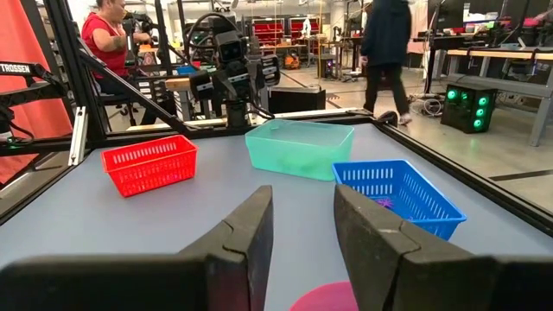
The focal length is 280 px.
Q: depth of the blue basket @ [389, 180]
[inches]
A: 16.5 in
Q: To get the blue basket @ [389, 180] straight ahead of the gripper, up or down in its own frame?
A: down
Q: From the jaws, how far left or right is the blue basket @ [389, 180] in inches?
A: 6.1 in to the right
